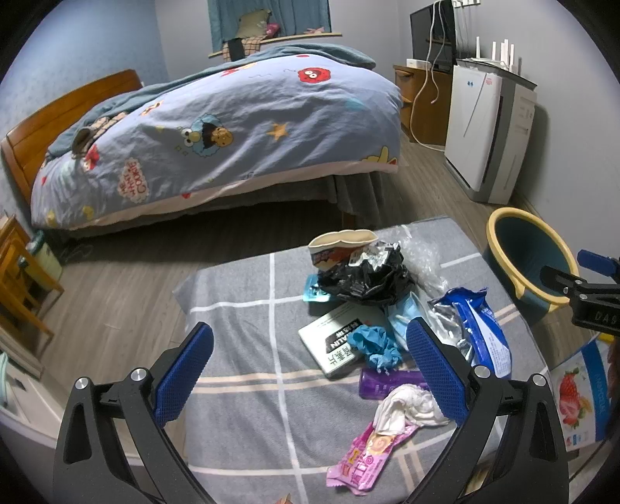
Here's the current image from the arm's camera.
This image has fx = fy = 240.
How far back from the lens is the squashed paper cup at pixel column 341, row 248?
approximately 0.337 m
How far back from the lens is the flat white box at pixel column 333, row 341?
approximately 0.278 m
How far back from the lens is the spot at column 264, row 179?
approximately 0.549 m
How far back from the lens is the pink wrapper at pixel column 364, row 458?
approximately 0.178 m
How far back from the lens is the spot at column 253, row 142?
approximately 0.510 m
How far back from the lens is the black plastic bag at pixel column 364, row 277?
approximately 0.280 m
